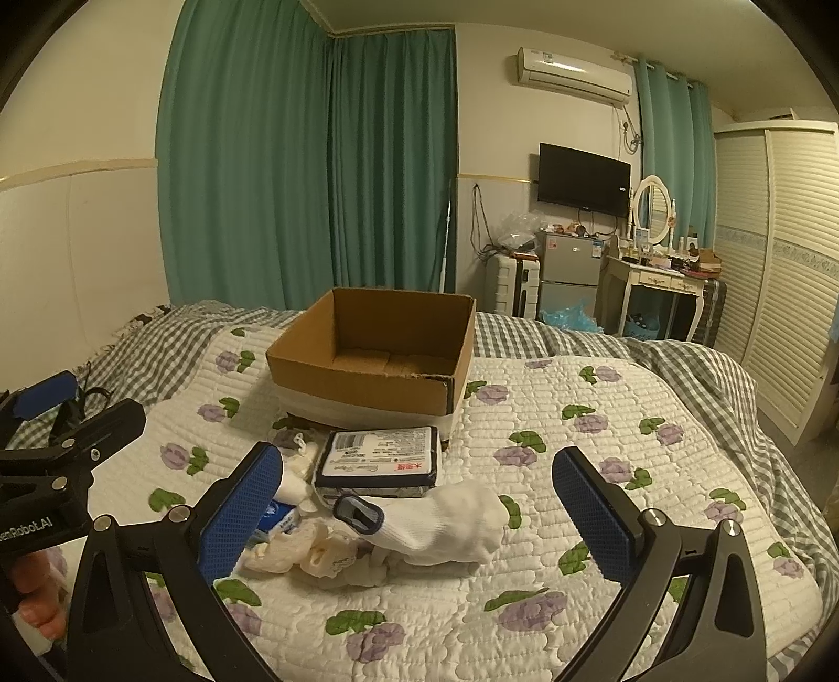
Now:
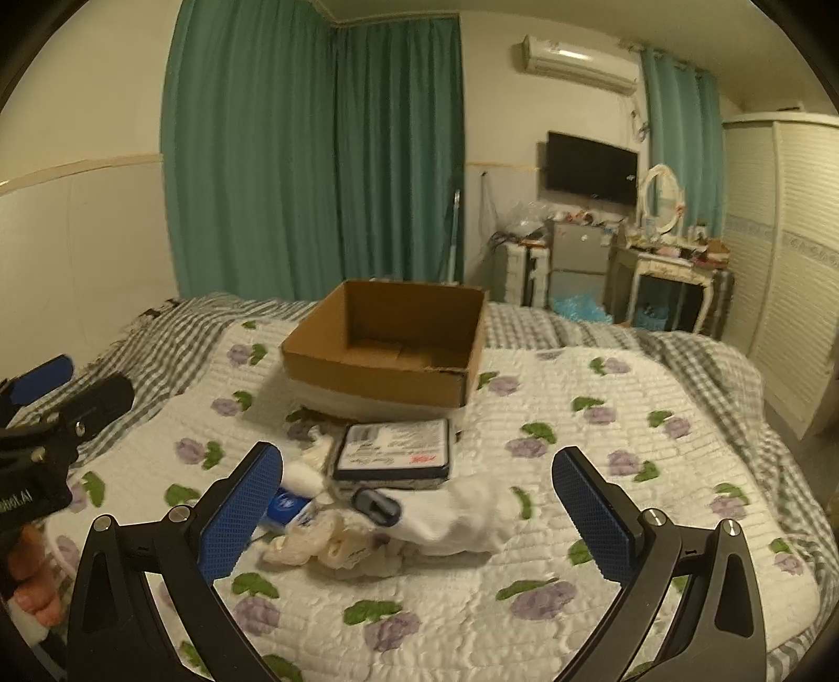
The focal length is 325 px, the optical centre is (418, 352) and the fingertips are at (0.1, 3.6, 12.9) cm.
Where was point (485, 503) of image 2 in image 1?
[471, 512]
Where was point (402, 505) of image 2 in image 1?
[386, 513]
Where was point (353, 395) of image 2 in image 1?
[339, 402]
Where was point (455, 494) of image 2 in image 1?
[441, 503]
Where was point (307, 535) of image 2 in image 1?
[289, 543]
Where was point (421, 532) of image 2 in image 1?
[406, 541]
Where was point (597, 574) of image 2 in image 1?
[589, 583]
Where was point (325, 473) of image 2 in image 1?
[308, 481]
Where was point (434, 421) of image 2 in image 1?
[420, 428]
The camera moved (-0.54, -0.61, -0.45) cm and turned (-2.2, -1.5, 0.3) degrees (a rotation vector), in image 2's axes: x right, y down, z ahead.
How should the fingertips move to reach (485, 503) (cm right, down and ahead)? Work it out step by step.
Match in image 1: (471, 512)
Lens distortion: too large to triangulate
Estimated depth ≈ 22.6 cm
Right of the camera ≈ 5.1 cm
Down from the camera ≈ 11.5 cm
From the fingertips = (right, down, depth) - fingertips = (5.1, 11.5, 22.6) - (0.1, 3.6, 12.9) = (5.0, 7.9, 9.7) cm
Is that point where the fingertips would close? no
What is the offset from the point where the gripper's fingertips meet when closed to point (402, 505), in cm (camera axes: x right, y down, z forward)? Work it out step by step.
Match in image 1: (386, 513)
Lens distortion: small
Without the rotation = (386, 513) rotated by (2.2, 1.5, -0.3) degrees = (396, 498)
Parallax in y = 498 - 505 = -7 px, too small to triangulate
Estimated depth ≈ 20.0 cm
Right of the camera ≈ -1.1 cm
Down from the camera ≈ 10.2 cm
From the fingertips = (right, down, depth) - fingertips = (-1.1, 10.2, 20.0) - (0.1, 3.6, 12.9) = (-1.2, 6.6, 7.1) cm
Is that point where the fingertips would close? no
